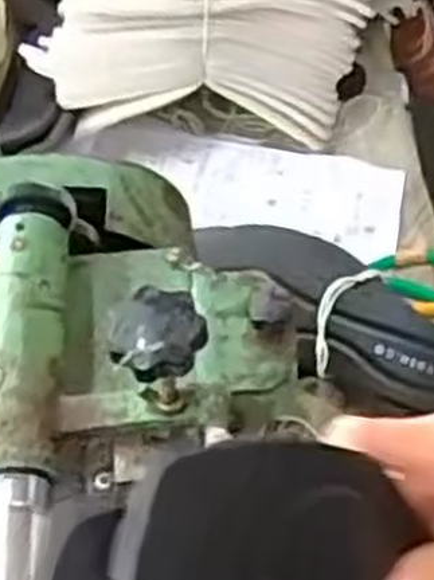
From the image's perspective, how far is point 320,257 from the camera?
0.732 metres

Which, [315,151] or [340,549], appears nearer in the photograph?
[340,549]

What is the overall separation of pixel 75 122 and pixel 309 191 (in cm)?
20.1

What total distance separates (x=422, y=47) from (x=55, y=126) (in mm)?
389

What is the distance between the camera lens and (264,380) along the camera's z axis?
0.497m

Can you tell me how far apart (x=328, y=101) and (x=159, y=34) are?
15.8 centimetres

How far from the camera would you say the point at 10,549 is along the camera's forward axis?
0.416 m

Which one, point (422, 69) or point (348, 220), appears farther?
point (422, 69)

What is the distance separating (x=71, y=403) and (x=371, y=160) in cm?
49.9

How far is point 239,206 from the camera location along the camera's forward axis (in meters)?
0.841

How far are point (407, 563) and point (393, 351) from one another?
1.054 feet

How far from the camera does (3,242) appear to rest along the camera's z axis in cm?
49.9

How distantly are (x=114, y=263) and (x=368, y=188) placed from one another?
37.1 centimetres

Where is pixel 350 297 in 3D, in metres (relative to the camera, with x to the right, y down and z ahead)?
(0.091, 0.005, 0.697)

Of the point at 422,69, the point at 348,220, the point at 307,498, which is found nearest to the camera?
the point at 307,498

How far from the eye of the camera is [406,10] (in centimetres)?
96.0

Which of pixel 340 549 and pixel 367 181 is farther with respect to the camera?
pixel 367 181

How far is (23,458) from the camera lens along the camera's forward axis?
433mm

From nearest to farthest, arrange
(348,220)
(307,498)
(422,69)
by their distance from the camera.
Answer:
(307,498), (348,220), (422,69)

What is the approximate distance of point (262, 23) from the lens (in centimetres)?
82.8

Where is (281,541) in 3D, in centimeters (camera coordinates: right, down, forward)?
(2.0, 7.7, 31.9)

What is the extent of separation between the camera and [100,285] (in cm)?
53.7

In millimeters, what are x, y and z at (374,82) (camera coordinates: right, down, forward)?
(147, -194, 941)
